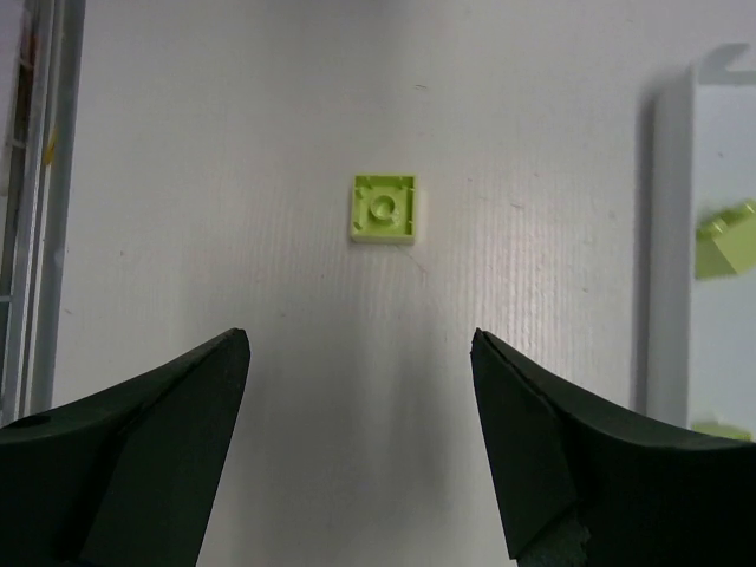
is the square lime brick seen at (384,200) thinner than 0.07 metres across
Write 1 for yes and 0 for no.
1
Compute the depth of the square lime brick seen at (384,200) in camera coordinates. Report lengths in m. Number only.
0.229
